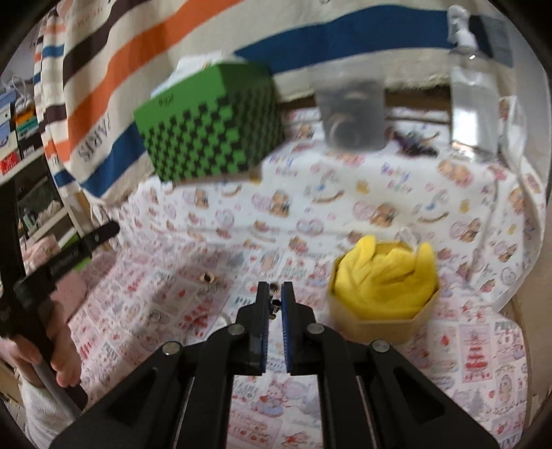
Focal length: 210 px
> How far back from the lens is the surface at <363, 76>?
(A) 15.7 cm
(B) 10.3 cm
A
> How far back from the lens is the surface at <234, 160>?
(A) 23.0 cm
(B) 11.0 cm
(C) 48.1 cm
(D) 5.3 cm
A
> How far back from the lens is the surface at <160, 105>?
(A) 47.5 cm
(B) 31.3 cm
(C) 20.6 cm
C
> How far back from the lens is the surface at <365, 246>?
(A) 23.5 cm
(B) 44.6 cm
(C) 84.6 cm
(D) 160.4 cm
A
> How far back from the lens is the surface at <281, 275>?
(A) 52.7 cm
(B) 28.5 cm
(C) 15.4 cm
B
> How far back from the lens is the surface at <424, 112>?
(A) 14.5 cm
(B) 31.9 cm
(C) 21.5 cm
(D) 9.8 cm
C
